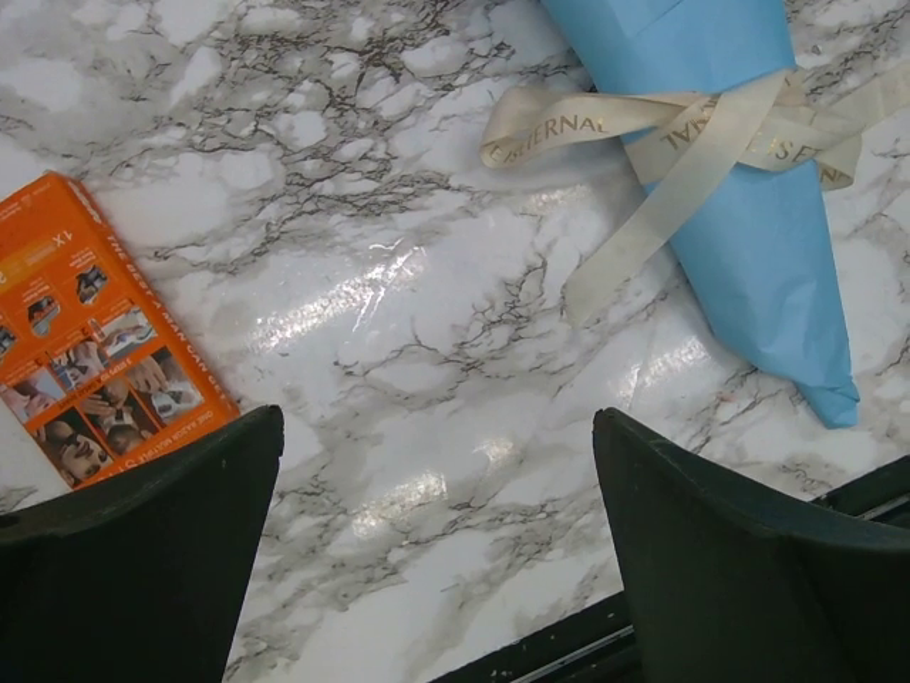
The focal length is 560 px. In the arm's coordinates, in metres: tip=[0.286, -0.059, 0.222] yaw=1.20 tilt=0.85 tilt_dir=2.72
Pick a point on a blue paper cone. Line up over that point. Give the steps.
Blue paper cone: pixel (754, 249)
Where the gripper would land: (430, 368)
Error right in the picture ≈ 0.181 m
Error up in the picture ≈ 0.068 m
Picture right, in the arm's axes = (cos(yaw), sin(yaw)) = (cos(1.20), sin(1.20)) = (0.362, 0.932)
Picture up, in the arm's axes = (-sin(yaw), cos(yaw)) = (-0.932, 0.362)
Move = error right · picture right + error up · picture up = 0.181 · (0.362, 0.932) + 0.068 · (-0.932, 0.362) = (0.002, 0.193) m
Goal = tip + move = (0.286, -0.059) + (0.002, 0.193) = (0.288, 0.134) m
Length of the move = √(0.002² + 0.193²) = 0.193 m
Lined up to begin with (within 0.02 m)? 0.193 ≥ 0.02, so no
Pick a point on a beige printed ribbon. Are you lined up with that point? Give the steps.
Beige printed ribbon: pixel (762, 124)
Where the gripper would land: (430, 368)
Error right in the picture ≈ 0.169 m
Error up in the picture ≈ 0.128 m
Picture right, in the arm's axes = (cos(yaw), sin(yaw)) = (cos(1.20), sin(1.20)) = (0.362, 0.932)
Picture up, in the arm's axes = (-sin(yaw), cos(yaw)) = (-0.932, 0.362)
Move = error right · picture right + error up · picture up = 0.169 · (0.362, 0.932) + 0.128 · (-0.932, 0.362) = (-0.058, 0.204) m
Goal = tip + move = (0.286, -0.059) + (-0.058, 0.204) = (0.228, 0.145) m
Length of the move = √((-0.058)² + 0.204²) = 0.212 m
Lined up (within 0.02 m)? 0.212 ≥ 0.02, so no
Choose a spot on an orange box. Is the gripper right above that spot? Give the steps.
Orange box: pixel (105, 383)
Where the gripper would land: (430, 368)
Error right in the picture ≈ -0.189 m
Error up in the picture ≈ -0.006 m
Picture right, in the arm's axes = (cos(yaw), sin(yaw)) = (cos(1.20), sin(1.20)) = (0.362, 0.932)
Picture up, in the arm's axes = (-sin(yaw), cos(yaw)) = (-0.932, 0.362)
Move = error right · picture right + error up · picture up = -0.189 · (0.362, 0.932) + (-0.006) · (-0.932, 0.362) = (-0.063, -0.178) m
Goal = tip + move = (0.286, -0.059) + (-0.063, -0.178) = (0.223, -0.237) m
Length of the move = √((-0.063)² + (-0.178)²) = 0.189 m
Lined up (within 0.02 m)? 0.189 ≥ 0.02, so no
